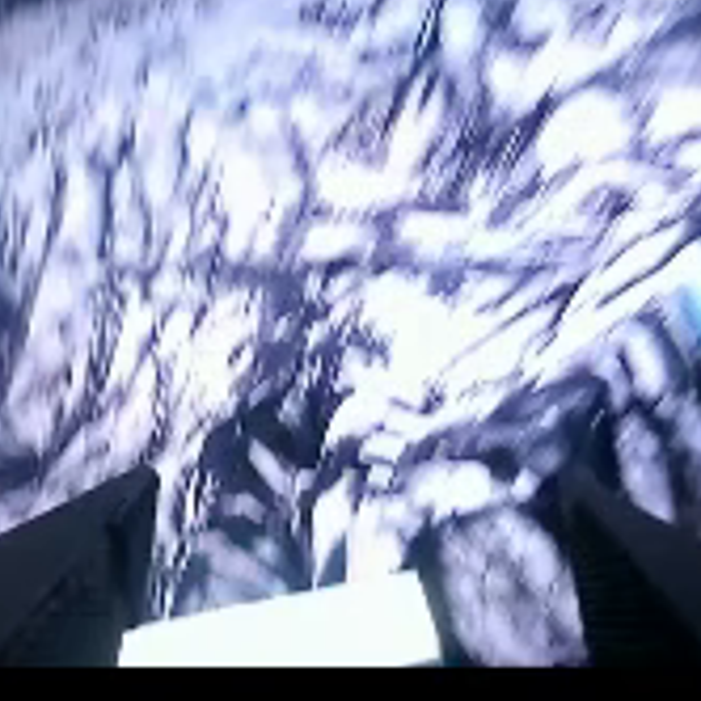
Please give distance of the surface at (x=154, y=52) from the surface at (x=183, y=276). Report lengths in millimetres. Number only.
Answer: 123
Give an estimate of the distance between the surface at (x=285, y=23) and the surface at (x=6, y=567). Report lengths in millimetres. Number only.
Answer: 426
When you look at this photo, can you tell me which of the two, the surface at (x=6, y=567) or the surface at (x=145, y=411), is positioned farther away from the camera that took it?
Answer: surface at (x=145, y=411)
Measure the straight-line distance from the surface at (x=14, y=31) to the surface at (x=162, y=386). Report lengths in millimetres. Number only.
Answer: 222
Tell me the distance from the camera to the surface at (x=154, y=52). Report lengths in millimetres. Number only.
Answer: 518
